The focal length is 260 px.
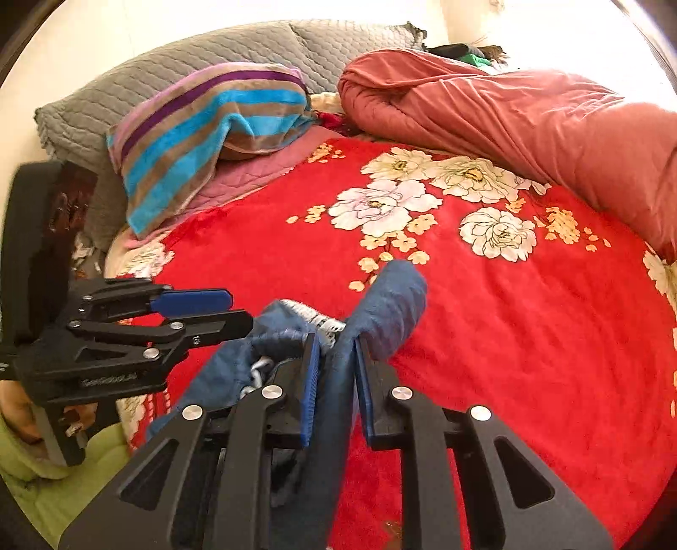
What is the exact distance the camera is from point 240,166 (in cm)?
58.3

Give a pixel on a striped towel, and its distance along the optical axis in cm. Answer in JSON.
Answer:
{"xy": [212, 119], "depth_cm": 45.8}

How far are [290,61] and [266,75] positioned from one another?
40.9 cm

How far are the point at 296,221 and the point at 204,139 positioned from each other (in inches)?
13.25

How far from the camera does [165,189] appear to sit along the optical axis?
0.47 meters

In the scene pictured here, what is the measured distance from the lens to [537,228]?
0.27 meters

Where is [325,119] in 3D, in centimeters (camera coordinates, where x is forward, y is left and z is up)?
(69.1, 3.4, 49.1)

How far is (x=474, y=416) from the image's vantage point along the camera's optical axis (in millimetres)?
61

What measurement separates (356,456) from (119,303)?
0.625 feet

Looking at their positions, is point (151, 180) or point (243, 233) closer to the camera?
point (243, 233)

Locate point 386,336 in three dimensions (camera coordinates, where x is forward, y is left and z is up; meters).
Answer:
(0.129, -0.025, -0.030)

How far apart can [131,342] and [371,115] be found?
72.7cm

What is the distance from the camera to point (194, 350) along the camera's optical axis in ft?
0.78

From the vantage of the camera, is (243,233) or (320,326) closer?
(320,326)

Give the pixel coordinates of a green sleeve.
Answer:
[26,466]

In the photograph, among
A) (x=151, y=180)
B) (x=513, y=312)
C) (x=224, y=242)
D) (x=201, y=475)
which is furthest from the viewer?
(x=151, y=180)

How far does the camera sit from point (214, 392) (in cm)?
15.5

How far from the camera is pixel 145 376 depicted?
0.269ft

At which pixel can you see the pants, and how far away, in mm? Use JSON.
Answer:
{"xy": [394, 296], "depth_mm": 140}

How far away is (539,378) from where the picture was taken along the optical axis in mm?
151
